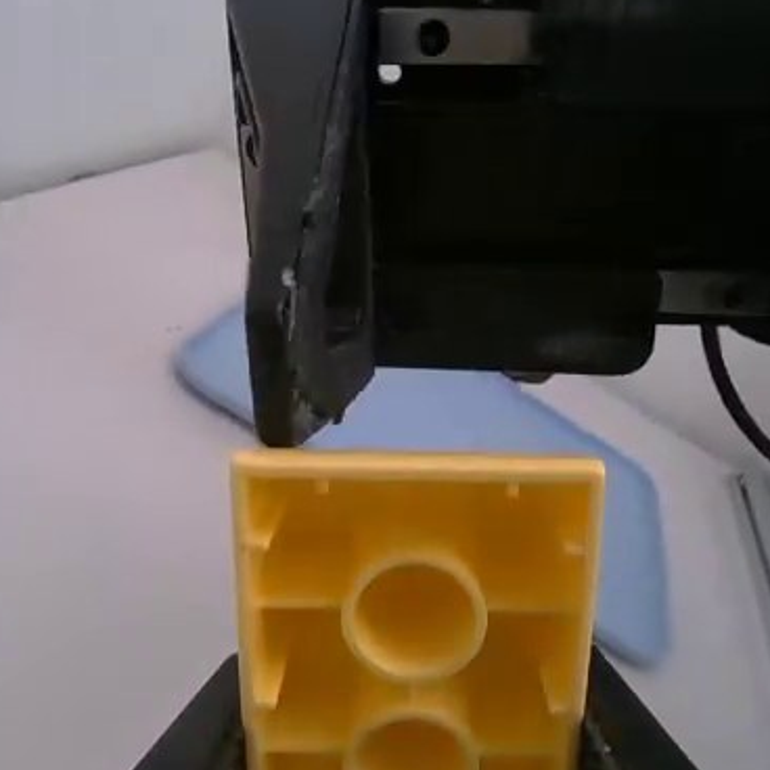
The up/down offset of the block at (x=419, y=674) from the tool axis, in the tool frame, is 18 millimetres up.
